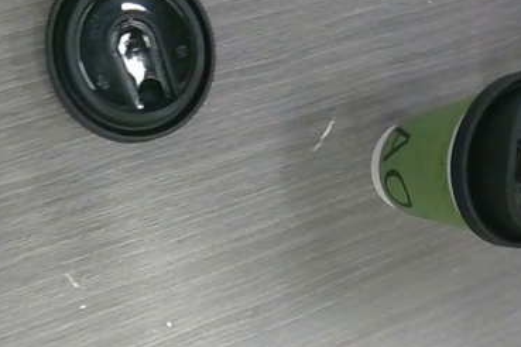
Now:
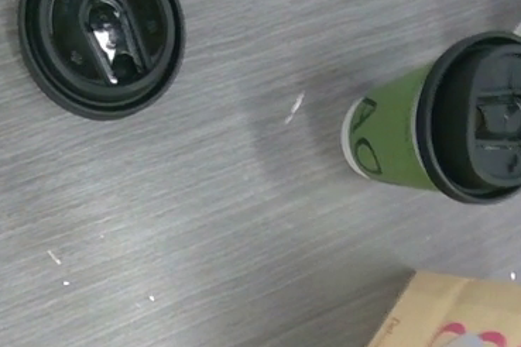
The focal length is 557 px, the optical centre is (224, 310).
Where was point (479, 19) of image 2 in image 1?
[520, 46]
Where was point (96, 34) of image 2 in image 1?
[124, 59]
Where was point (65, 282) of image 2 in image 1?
[82, 306]
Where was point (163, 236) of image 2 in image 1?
[183, 261]
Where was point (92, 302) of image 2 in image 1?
[108, 326]
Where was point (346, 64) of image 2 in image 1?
[380, 90]
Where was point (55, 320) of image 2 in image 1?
[70, 344]
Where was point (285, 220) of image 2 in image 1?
[309, 249]
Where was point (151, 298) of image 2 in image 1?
[169, 324]
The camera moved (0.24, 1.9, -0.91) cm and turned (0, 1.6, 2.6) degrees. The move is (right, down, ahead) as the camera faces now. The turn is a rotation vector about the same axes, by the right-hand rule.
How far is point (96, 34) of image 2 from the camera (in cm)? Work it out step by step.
Same point in image 1: (124, 59)
Lens distortion: small
Without the rotation = (124, 59) rotated by (0, -1.6, -2.6) degrees = (96, 63)
Parallax in y = 63 - 34 = 29 px
Pixels from centre = 63 - 310 = -247 px
Depth = (focal length * move down - pixels from centre * move ahead) / parallax = (557 * 1.9 - (-247) * (-0.91)) / 29 = (1058.3 - 224.77) / 29 = 833.53 / 29 = 28.7 cm
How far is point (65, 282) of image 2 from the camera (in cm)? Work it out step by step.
Same point in image 1: (82, 306)
Lens distortion: small
Without the rotation = (82, 306) rotated by (0, -1.6, -2.6) degrees = (65, 313)
Parallax in y = 313 - 282 = 31 px
Pixels from centre = 313 - 310 = 3 px
Depth = (focal length * move down - pixels from centre * move ahead) / parallax = (557 * 1.9 - 3 * (-0.91)) / 31 = (1058.3 - (-2.73)) / 31 = 1061.03 / 31 = 34.2 cm
